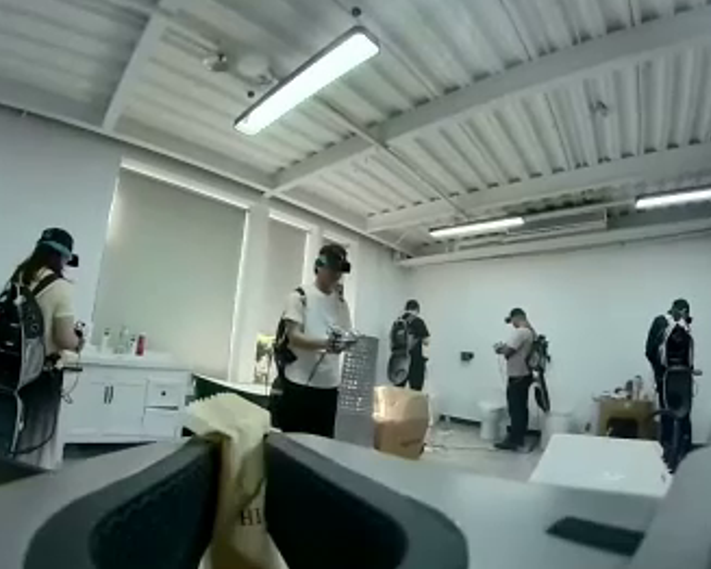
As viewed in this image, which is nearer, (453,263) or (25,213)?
(25,213)

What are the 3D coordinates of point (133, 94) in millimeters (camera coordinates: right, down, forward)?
(-1633, -1566, 1957)

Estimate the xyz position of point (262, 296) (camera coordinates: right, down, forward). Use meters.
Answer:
(-1.050, 0.140, 3.667)

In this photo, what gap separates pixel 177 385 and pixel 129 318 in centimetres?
81.7

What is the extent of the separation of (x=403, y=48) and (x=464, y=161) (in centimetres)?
160.1

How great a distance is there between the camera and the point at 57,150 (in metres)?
1.844

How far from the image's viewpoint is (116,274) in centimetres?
232.2

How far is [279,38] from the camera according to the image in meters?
1.721

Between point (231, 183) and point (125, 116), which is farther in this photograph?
point (231, 183)

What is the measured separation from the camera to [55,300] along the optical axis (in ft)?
3.357

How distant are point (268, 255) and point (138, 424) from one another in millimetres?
2441

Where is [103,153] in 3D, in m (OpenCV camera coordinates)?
(-2.145, -1.226, 2.194)

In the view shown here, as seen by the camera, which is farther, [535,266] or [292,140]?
[535,266]

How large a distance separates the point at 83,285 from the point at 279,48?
2.350 m

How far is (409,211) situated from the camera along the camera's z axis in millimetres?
4443

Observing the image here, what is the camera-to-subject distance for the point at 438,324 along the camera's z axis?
552.8cm

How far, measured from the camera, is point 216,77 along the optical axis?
1969 millimetres

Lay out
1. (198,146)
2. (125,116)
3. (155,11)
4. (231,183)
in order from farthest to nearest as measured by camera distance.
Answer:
(231,183) → (198,146) → (125,116) → (155,11)

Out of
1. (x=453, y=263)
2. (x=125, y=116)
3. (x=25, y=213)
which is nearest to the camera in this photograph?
(x=25, y=213)

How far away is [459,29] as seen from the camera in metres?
1.751

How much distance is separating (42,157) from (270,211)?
255.6 centimetres

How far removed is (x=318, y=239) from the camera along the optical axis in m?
4.388

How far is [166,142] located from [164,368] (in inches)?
81.22
